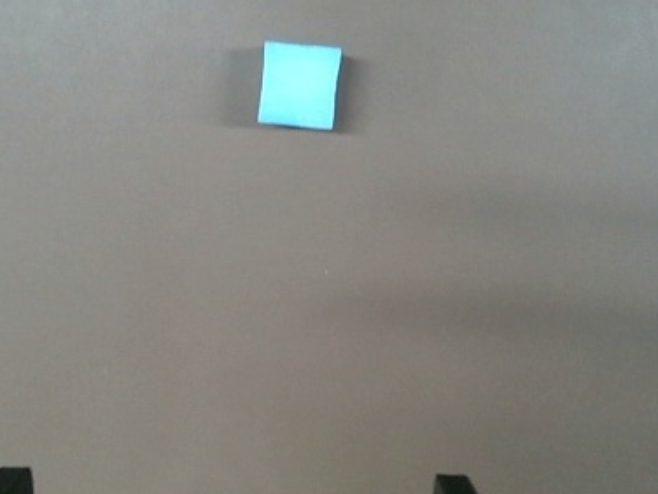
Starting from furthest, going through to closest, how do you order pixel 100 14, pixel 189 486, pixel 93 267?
pixel 189 486, pixel 93 267, pixel 100 14

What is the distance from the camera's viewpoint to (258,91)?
1.910 feet

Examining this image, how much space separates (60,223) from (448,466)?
43.7cm

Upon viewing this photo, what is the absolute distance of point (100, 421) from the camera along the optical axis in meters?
0.646

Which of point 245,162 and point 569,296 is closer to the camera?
point 245,162

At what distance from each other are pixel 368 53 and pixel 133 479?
464 mm

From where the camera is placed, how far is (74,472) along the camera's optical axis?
65.7 cm

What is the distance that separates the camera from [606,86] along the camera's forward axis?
0.594 m

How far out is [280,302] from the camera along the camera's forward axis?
0.625 meters

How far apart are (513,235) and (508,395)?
0.155 metres

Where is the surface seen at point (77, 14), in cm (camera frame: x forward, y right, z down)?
(56.1, -21.3, -19.7)

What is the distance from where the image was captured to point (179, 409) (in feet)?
2.117

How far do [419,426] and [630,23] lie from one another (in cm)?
40.1

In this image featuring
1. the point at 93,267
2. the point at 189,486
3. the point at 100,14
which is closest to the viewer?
the point at 100,14

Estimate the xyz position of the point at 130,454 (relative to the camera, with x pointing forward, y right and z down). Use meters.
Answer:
(0.655, -0.197, 0.206)

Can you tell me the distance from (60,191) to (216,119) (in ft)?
0.511

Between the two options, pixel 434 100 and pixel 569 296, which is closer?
pixel 434 100

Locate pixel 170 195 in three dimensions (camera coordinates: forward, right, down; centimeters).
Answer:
(59.9, -14.2, -4.6)

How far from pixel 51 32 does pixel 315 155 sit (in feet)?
0.818

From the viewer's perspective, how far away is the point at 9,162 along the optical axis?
586 mm

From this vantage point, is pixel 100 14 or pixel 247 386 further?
pixel 247 386

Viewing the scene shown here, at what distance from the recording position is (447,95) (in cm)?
59.0

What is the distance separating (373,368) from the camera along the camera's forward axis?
64.4 centimetres
